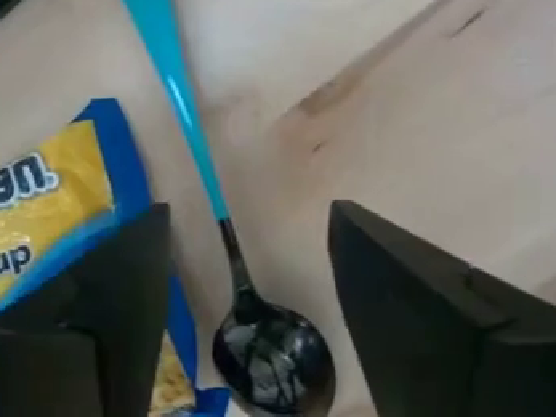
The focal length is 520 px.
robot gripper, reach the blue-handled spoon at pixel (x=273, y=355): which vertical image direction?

Down

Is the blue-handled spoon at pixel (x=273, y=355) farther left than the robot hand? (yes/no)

No

